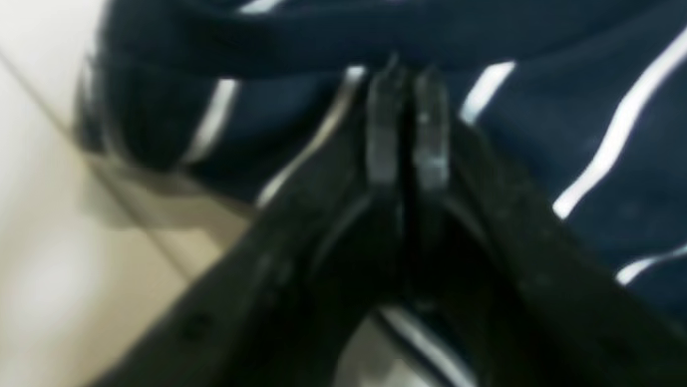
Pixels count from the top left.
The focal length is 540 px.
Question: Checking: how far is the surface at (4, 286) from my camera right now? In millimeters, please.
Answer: 134 millimeters.

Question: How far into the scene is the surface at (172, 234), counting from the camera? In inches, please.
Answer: 5.4 inches.

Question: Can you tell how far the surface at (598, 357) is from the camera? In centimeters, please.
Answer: 5.4 centimeters.

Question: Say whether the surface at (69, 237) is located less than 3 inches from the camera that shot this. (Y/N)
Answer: N.

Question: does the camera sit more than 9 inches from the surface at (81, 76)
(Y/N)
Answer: N.

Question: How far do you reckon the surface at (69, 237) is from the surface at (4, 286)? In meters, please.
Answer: 0.017 meters.

